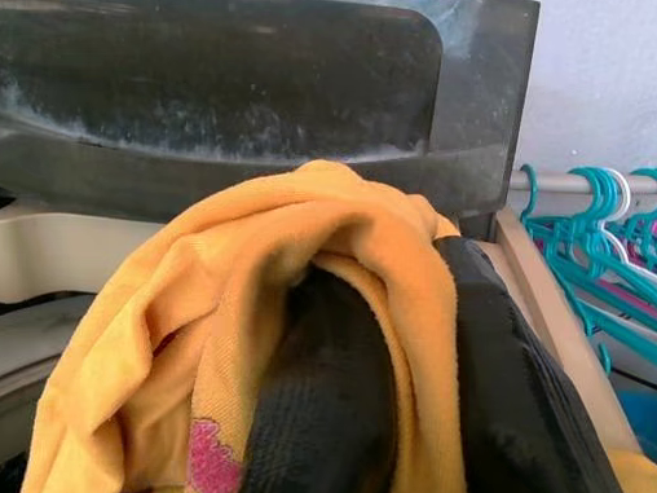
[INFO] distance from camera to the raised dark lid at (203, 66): 0.346 meters
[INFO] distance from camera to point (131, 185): 0.378 meters
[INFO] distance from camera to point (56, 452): 0.099 meters
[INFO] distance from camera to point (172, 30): 0.338 meters
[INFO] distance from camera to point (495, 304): 0.066 meters
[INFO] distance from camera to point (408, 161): 0.359 meters
